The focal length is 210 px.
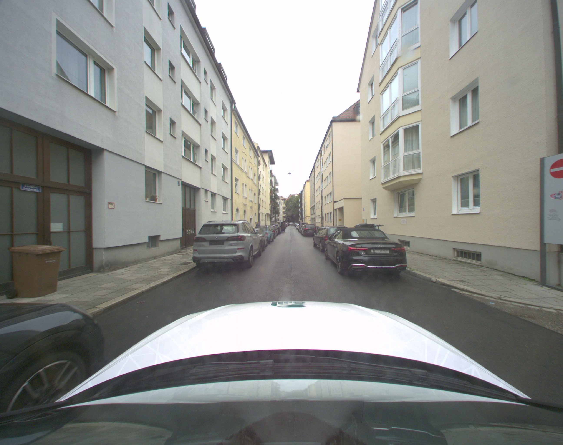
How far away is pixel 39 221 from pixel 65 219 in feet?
2.34

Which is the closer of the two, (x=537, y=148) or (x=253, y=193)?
(x=537, y=148)

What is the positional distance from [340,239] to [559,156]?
5059 millimetres

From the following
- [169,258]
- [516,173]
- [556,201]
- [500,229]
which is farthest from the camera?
[169,258]

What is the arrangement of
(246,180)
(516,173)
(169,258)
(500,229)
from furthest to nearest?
(246,180) → (169,258) → (500,229) → (516,173)

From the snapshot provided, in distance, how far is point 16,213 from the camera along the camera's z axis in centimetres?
480

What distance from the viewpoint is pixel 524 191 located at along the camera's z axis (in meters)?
5.24

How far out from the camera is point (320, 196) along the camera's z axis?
39947 millimetres

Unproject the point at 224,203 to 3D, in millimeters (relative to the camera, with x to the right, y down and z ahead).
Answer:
(-5672, -1615, 19589)

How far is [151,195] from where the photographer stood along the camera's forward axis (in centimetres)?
887

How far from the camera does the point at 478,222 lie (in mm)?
6566

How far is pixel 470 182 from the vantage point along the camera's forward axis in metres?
7.05

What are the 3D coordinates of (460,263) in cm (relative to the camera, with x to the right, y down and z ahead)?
(571, 137, 687)

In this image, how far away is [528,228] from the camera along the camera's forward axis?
5.17m

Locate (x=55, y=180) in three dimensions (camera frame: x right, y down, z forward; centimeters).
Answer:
(-616, -108, 566)

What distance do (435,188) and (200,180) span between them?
12.8m

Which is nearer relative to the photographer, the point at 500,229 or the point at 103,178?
the point at 500,229

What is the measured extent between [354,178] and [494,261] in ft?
73.4

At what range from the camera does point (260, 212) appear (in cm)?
4118

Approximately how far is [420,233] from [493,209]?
354 centimetres

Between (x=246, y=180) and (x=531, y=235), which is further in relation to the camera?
(x=246, y=180)

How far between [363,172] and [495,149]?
10.7 meters

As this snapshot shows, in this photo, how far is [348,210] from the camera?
2235cm
